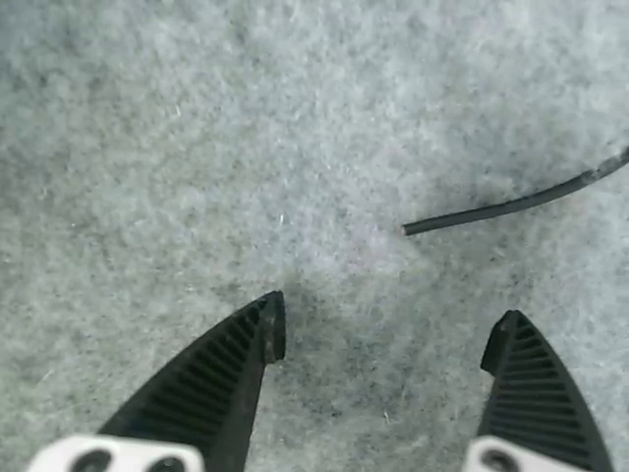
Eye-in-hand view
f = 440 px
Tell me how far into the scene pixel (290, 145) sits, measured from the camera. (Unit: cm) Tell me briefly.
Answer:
12.3 centimetres or so.
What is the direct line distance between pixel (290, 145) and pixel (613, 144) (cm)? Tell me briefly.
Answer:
About 10.1 centimetres, straight-line.
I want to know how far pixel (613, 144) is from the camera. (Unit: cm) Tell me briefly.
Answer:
Roughly 13.9 centimetres.
